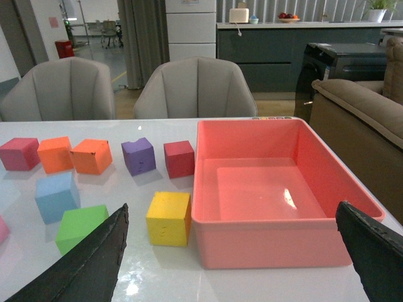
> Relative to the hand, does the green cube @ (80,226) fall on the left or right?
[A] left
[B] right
[A]
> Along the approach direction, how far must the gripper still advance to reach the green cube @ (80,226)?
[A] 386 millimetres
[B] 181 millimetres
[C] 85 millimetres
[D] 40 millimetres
[B]
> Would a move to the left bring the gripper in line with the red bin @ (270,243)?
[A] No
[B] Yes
[A]
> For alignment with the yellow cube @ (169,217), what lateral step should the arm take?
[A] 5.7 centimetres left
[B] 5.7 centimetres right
[A]
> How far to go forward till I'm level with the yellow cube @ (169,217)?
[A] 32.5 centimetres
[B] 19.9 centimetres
[B]
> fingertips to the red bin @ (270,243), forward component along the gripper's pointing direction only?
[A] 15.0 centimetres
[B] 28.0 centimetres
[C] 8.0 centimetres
[A]
